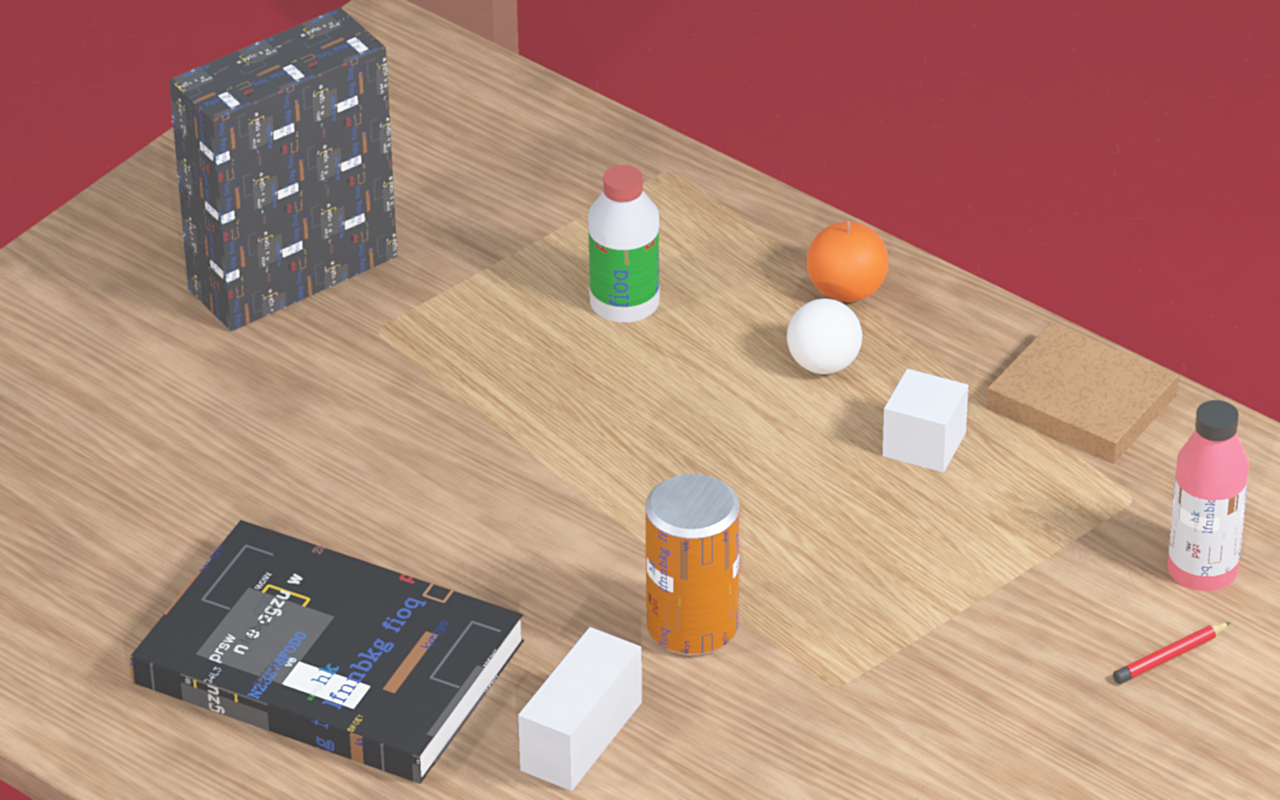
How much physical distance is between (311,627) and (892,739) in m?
0.42

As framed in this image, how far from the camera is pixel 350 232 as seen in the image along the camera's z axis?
3.70 metres

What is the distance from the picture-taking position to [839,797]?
3297mm

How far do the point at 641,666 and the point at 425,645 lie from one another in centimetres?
15.5

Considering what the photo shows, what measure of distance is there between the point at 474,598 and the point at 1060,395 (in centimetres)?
48.7

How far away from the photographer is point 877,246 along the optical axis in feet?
12.04

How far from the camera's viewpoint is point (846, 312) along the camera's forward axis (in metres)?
3.61

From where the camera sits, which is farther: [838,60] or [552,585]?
[838,60]

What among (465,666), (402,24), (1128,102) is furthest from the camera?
(1128,102)

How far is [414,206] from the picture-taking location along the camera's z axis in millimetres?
3791

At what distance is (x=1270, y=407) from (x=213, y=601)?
187.9 cm

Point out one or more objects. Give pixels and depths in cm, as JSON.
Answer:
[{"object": "box", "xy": [284, 167], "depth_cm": 361.3}, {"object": "ball", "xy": [824, 336], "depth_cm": 359.5}]

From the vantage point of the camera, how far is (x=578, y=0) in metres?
5.57

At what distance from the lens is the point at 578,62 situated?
17.974 feet

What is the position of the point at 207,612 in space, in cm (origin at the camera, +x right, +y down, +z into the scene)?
(-30.8, 15.1, 340.3)

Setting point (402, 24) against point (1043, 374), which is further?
point (402, 24)

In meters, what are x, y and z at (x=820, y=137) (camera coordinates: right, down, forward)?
(0.203, -0.295, 5.370)

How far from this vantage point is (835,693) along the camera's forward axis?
132.83 inches
